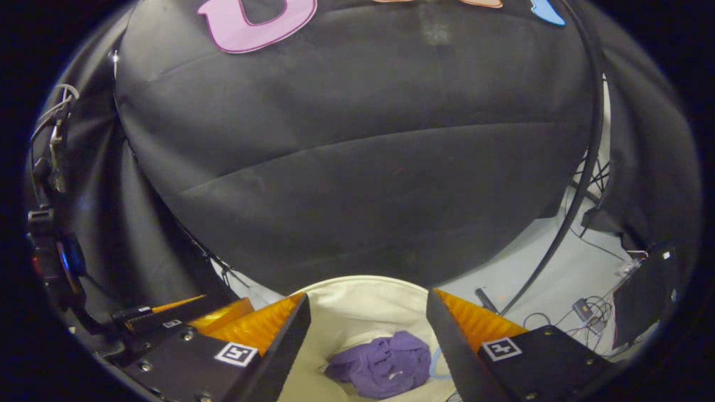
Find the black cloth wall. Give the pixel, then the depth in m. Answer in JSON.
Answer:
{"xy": [364, 142], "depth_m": 0.458}

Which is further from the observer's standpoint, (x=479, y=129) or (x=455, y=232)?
(x=455, y=232)

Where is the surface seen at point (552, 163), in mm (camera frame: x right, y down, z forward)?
(610, -137, 503)

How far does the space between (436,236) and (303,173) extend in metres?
0.42

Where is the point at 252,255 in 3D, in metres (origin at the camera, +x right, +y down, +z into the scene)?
(-0.306, 0.177, 0.591)

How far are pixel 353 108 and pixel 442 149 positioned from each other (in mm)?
220

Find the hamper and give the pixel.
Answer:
[349,305]

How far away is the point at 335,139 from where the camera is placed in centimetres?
45.4

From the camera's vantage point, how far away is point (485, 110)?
418mm

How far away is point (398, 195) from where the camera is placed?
535 mm

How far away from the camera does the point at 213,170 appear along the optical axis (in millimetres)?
447

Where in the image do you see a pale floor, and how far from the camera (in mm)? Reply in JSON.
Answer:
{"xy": [547, 277], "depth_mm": 823}

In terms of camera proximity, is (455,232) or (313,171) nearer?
(313,171)

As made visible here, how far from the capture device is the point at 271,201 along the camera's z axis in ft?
1.68

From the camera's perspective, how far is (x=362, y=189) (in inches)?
20.43

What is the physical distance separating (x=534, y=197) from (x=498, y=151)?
0.912 ft

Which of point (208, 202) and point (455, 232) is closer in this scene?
point (208, 202)

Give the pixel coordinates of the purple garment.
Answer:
(382, 368)

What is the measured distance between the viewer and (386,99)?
1.357 feet

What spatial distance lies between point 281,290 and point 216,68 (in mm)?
776

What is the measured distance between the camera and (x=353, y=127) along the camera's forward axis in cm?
44.2
